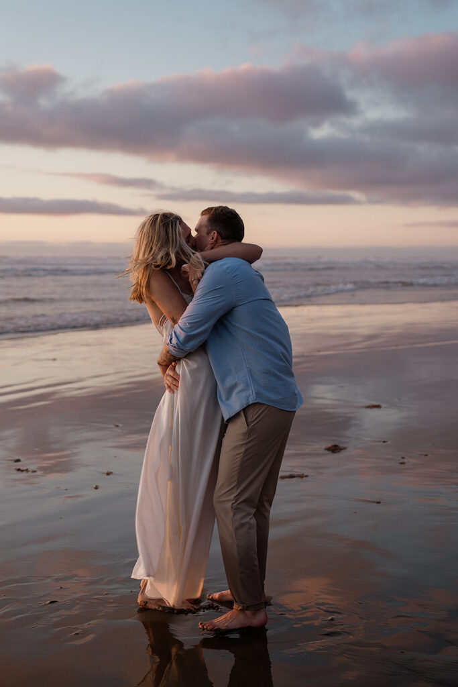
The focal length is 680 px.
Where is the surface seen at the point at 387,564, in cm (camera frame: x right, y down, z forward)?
(84, 117, 360)

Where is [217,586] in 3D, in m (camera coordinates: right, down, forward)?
(-0.06, 1.26, 3.54)

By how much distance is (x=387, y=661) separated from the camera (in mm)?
2736

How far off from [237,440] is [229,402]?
0.17 metres

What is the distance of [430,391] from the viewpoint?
25.6 feet

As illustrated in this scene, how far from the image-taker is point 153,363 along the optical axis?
1008 centimetres

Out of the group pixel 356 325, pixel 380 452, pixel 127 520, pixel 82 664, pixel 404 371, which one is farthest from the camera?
pixel 356 325

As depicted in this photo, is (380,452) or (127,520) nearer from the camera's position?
(127,520)

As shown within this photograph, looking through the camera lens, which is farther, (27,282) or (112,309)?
(27,282)

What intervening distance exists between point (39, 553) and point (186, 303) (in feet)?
5.55

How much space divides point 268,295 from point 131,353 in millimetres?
8174

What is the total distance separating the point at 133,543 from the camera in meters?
3.94

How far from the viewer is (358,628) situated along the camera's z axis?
118 inches

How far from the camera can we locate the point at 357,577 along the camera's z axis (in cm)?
348

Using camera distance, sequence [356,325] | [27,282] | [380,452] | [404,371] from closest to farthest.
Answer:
1. [380,452]
2. [404,371]
3. [356,325]
4. [27,282]

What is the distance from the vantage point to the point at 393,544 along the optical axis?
3.83 meters

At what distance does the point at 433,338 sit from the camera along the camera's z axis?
12.1 metres

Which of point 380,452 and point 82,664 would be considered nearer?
point 82,664

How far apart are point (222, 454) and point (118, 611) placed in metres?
0.91

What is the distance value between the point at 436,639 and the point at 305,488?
1.90 m

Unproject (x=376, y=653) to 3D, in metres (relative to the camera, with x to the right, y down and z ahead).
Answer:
(0.61, 1.27, 2.80)

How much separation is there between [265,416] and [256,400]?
0.09 metres

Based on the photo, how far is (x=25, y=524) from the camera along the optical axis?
4168 millimetres
